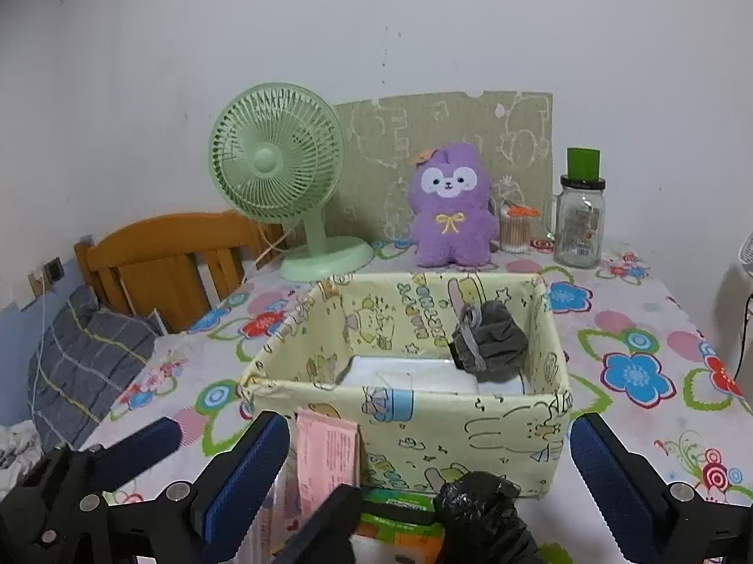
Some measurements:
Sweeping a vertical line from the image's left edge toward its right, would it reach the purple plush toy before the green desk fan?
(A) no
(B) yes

A

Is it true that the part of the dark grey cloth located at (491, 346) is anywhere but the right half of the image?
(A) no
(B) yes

A

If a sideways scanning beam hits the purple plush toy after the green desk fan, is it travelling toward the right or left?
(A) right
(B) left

A

